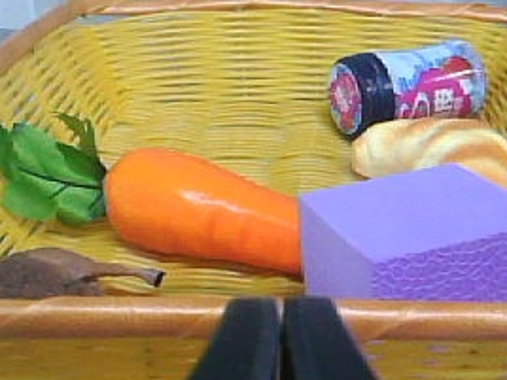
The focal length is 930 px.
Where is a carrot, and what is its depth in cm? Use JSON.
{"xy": [178, 205], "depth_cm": 36.5}
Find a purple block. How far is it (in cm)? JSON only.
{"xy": [439, 233], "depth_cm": 26.0}
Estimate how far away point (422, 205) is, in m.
0.279
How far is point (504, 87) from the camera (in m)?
0.535
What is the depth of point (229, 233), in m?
0.359
